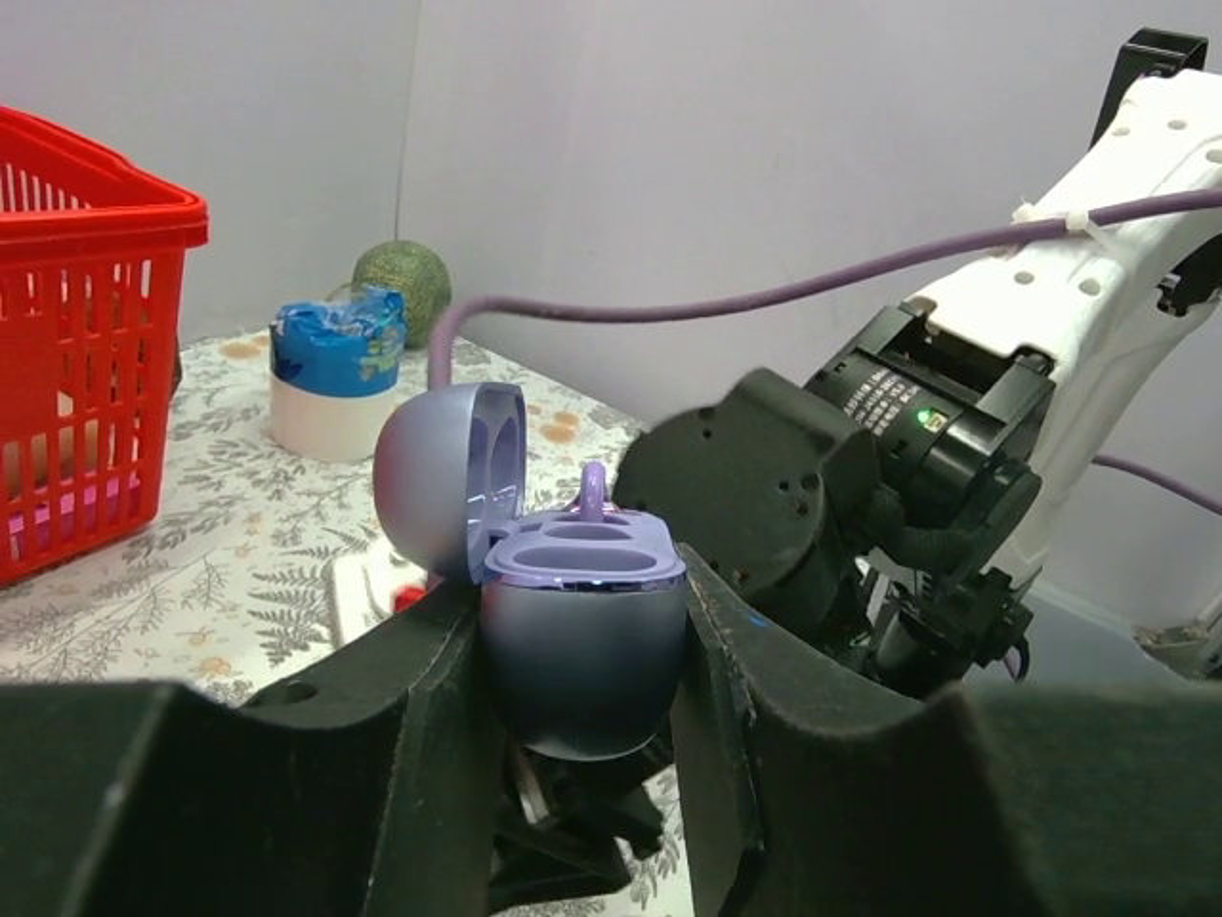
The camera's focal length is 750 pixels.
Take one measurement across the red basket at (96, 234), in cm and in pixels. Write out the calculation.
True size ≈ 25.8 cm
Edges: (104, 148), (104, 541)
Size in the image = 541 − 148 = 393 px
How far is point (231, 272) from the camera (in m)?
0.837
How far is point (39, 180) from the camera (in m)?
0.509
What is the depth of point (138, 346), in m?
0.458
